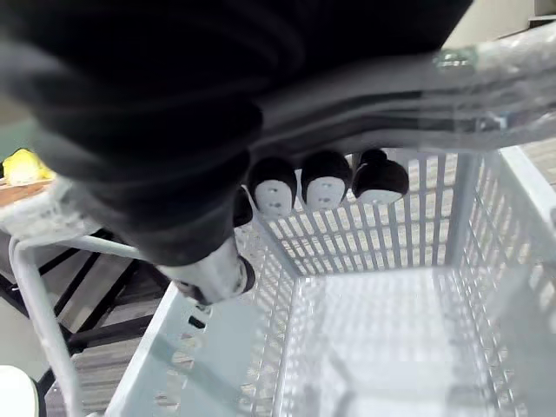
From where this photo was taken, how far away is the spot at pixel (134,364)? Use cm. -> It's 16.8 cm away.
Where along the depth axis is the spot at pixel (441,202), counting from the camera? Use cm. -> Its depth is about 25.8 cm.
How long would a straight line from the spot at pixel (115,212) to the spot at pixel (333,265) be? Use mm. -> It comes to 334 mm.
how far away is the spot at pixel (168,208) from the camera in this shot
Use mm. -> Close to 61 mm.
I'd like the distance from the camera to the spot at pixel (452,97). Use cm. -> Its depth is about 6.3 cm.
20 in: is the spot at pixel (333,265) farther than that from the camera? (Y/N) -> N
